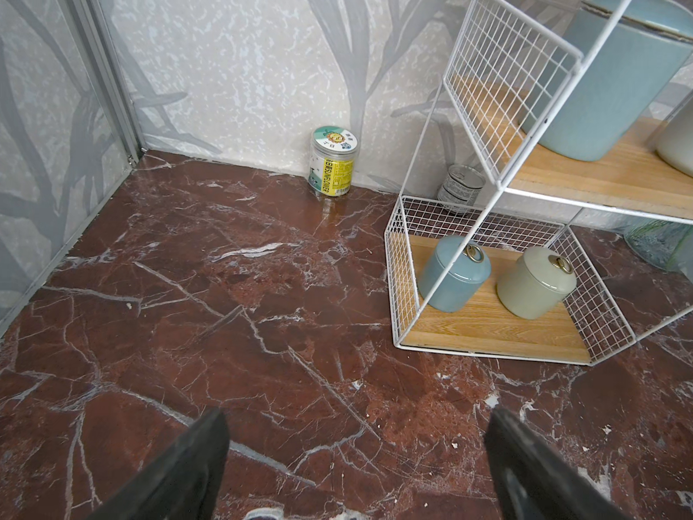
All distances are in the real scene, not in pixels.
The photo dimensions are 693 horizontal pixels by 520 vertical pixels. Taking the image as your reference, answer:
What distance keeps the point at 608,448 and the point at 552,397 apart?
7.5 centimetres

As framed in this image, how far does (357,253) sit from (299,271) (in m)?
0.10

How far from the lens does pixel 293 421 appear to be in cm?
30.9

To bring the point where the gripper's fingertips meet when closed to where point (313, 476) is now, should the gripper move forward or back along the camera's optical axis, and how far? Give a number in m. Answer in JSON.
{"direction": "forward", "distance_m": 0.188}

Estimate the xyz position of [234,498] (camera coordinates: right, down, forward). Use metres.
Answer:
(-0.099, 0.199, 0.264)

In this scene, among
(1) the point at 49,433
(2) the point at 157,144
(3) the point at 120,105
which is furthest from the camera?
(2) the point at 157,144

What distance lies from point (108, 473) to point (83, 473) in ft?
0.06

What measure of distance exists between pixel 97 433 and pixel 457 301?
409 millimetres

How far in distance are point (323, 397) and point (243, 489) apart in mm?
104

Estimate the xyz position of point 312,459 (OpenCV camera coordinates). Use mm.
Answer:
(-33, 186, 291)

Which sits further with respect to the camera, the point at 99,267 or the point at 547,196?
the point at 99,267

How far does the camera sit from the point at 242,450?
0.938ft

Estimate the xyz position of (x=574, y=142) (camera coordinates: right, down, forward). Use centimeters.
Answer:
(18.7, -9.0, 23.0)

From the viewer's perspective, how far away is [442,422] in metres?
0.34

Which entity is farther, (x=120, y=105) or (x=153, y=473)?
(x=120, y=105)

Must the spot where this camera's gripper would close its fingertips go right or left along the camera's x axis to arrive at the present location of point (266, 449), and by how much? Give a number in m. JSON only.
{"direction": "left", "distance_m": 0.081}

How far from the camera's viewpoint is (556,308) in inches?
18.21

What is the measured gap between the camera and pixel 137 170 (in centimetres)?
48.5

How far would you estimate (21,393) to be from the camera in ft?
0.93

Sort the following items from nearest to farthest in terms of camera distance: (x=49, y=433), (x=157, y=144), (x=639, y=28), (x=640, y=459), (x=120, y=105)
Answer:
(x=639, y=28), (x=49, y=433), (x=640, y=459), (x=120, y=105), (x=157, y=144)

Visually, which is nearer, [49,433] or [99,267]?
[49,433]

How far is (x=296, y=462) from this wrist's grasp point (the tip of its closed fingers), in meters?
0.24

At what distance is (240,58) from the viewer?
17.83 inches

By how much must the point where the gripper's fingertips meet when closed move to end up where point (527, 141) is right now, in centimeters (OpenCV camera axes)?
(11.2, -12.1, 8.6)

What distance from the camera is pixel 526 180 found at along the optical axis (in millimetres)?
202

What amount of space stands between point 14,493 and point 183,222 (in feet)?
0.99

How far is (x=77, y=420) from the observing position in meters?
0.28
